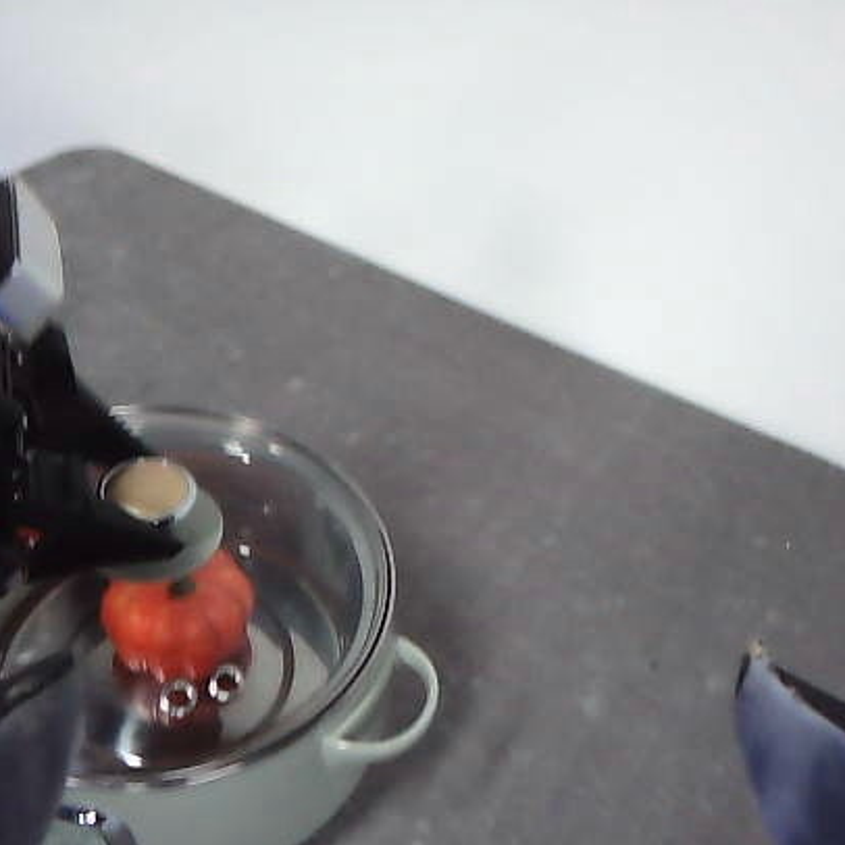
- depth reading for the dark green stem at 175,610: 51 cm
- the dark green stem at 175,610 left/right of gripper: left
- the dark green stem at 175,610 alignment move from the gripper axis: 13 cm left; 17 cm down
